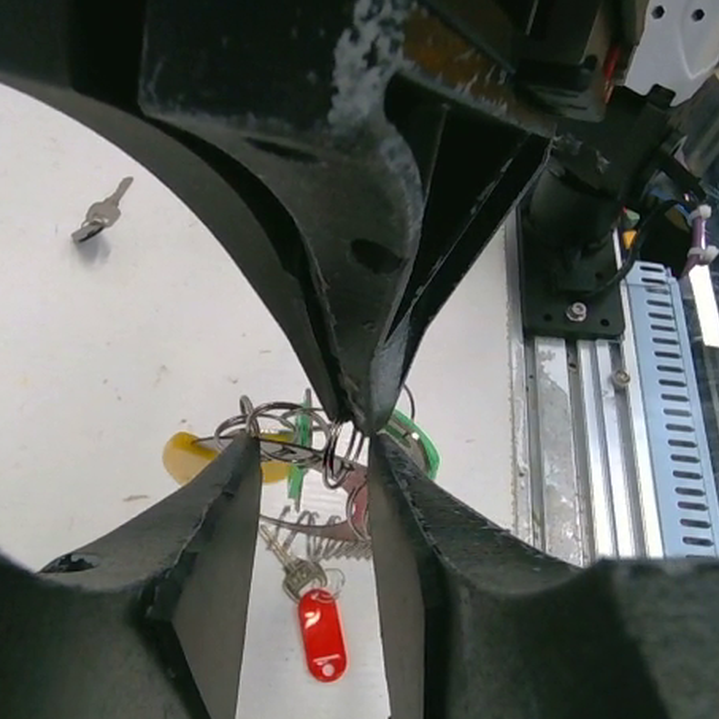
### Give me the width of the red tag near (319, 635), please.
2.2 cm

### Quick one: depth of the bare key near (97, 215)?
48.4 cm

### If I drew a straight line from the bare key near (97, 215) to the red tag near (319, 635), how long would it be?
34.8 cm

